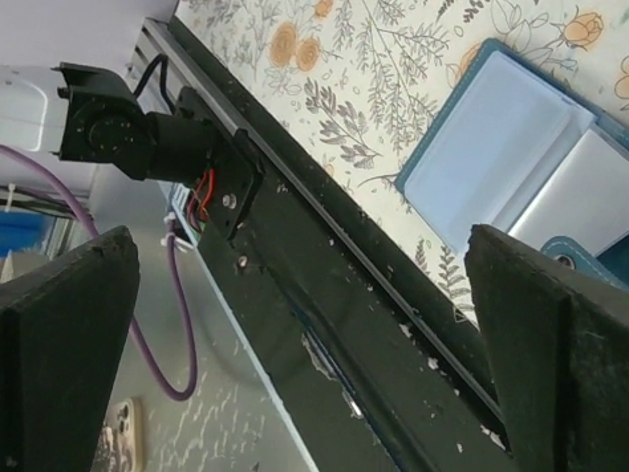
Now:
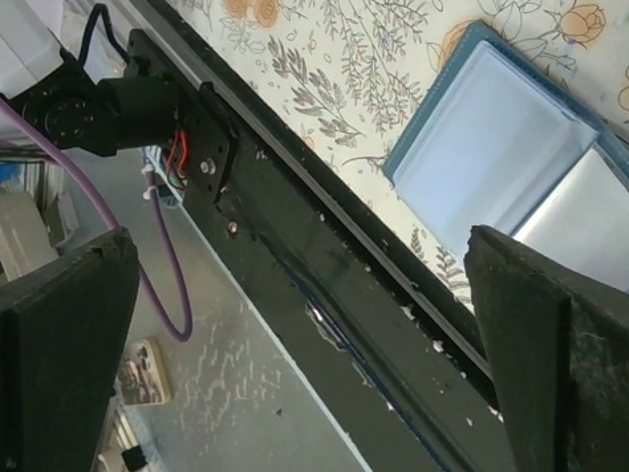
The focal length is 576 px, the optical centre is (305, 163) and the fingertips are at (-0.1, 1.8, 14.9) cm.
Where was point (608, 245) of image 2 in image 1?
[603, 210]
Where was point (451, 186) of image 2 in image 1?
[458, 186]
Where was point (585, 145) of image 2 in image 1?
[584, 127]
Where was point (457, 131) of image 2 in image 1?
[466, 134]
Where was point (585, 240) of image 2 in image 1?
[582, 211]
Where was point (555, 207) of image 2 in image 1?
[555, 187]
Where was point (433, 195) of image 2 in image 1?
[439, 198]
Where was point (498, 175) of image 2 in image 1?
[501, 169]
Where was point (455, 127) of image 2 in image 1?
[465, 130]
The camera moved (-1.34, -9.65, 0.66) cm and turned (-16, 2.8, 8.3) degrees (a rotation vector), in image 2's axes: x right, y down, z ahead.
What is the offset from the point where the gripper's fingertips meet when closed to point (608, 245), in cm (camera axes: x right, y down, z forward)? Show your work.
Match in image 1: (603, 210)
Lens distortion: small
With the camera's turn undone = (603, 210) rotated by (16, -2.8, -8.3) degrees = (567, 7)
Parallax in y = 7 - 245 = -238 px
Pixels from centre = 7 - 163 = -156 px
Depth = (focal length · move down - pixels from centre · move ahead) / parallax = (576 · (-9.65) - (-156) · 0.66) / (-238) = (-5558.4 - (-102.96)) / (-238) = -5455.44 / (-238) = 22.9 cm
Right of the camera ≈ 12.2 cm
Down from the camera ≈ 3.3 cm
From the fingertips = (right, down, depth) - fingertips = (12.2, 3.3, 22.9) - (-0.1, 1.8, 14.9) = (12.3, 1.5, 8.0) cm
Would the fingertips close on that exact spot? no
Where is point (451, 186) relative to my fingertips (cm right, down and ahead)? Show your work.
Match in image 1: (458, 186)
Lens distortion: small
With the camera's turn undone = (458, 186) rotated by (16, -2.8, -8.3) degrees = (423, 3)
Parallax in y = 3 - 186 = -183 px
Pixels from centre = 3 - 163 = -160 px
Depth = (focal length · move down - pixels from centre · move ahead) / parallax = (576 · (-9.65) - (-160) · 0.66) / (-183) = (-5558.4 - (-105.6)) / (-183) = -5452.8 / (-183) = 29.8 cm
Right of the camera = (x - centre x) · depth / focal length = (451 - 305) · 29.8 / 576 = 7.6 cm
Down from the camera = (y - centre y) · depth / focal length = (186 - 163) · 29.8 / 576 = 1.2 cm
From the fingertips = (right, down, depth) - fingertips = (7.6, 1.2, 29.8) - (-0.1, 1.8, 14.9) = (7.7, -0.6, 14.9) cm
Would the fingertips close on that exact spot? no
